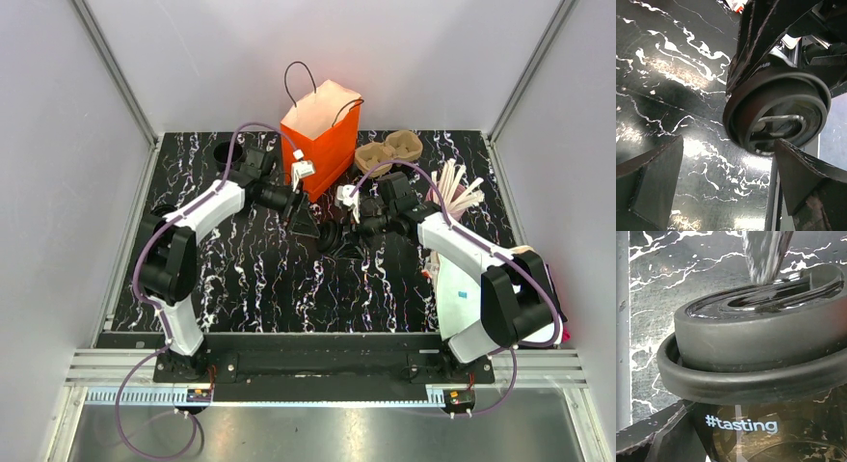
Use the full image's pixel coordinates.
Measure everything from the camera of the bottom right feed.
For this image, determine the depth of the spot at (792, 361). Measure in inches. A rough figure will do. Depth: 3 in.
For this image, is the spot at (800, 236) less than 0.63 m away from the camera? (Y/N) Y.
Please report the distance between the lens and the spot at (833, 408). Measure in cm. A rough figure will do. The depth is 9 cm.
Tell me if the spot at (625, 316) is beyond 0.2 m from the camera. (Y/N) Y.
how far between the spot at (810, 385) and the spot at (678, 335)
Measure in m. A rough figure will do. Roughly 0.05 m in a straight line.
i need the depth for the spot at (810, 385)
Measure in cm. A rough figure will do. The camera is 8 cm from the spot at (810, 385).
